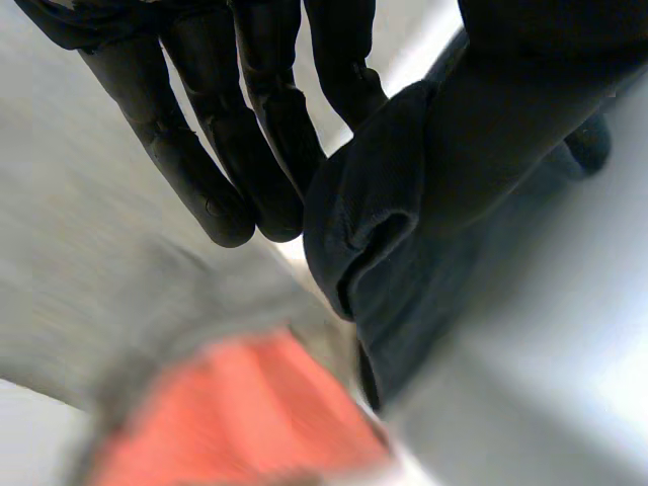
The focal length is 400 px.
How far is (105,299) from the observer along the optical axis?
2.049 ft

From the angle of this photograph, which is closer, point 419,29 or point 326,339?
point 326,339

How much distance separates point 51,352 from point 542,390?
66.9cm

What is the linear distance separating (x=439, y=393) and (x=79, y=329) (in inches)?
22.72

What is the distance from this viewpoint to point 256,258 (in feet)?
1.408

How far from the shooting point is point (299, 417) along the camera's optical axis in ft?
0.826

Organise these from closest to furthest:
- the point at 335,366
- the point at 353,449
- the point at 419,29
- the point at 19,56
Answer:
1. the point at 353,449
2. the point at 335,366
3. the point at 19,56
4. the point at 419,29

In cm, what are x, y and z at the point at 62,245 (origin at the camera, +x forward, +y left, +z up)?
(58.4, 38.9, 0.1)

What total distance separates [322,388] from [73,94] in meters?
0.548

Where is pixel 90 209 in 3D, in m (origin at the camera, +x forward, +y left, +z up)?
(0.591, 0.351, 0.056)

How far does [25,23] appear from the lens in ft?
1.695

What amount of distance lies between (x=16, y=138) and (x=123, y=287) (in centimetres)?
25.2

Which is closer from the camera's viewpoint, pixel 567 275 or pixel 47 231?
pixel 567 275

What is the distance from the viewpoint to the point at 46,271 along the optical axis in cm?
58.3

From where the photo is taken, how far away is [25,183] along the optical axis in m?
0.550

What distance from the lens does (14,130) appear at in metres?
0.534

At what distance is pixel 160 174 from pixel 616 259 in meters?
0.592

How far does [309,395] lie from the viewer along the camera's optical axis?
0.868ft

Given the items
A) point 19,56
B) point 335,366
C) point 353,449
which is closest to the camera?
point 353,449

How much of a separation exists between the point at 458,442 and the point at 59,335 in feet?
1.998

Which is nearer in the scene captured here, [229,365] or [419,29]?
[229,365]

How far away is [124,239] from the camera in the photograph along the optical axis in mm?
619

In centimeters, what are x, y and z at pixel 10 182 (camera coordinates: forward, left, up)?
(54.3, 43.3, 8.8)
